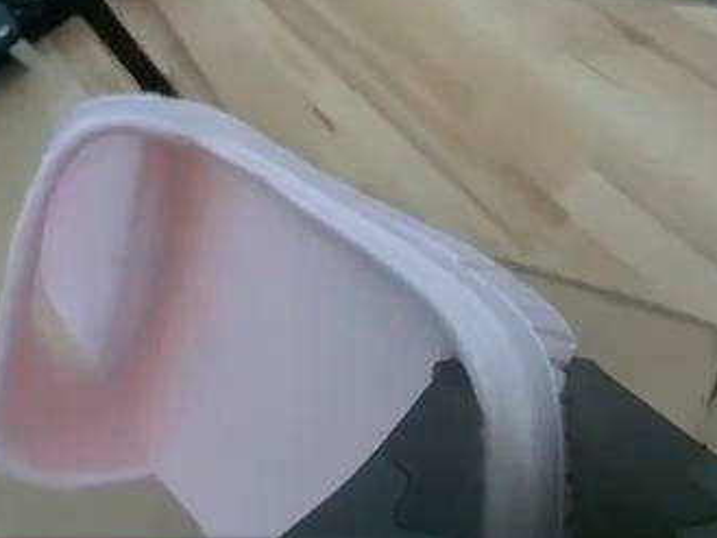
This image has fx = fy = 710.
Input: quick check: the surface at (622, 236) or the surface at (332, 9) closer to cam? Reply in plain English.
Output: Looks like the surface at (622, 236).
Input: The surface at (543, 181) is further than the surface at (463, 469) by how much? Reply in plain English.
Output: I'd say 239mm.
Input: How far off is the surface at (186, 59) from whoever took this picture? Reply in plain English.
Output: About 433mm from the camera.
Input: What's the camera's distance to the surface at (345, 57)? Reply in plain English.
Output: Roughly 390mm from the viewpoint.
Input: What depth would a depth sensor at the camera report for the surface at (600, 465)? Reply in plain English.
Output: 75mm from the camera.
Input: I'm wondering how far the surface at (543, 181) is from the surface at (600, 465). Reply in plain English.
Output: Straight line: 249mm.
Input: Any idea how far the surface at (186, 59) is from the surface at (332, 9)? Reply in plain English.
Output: approx 92mm
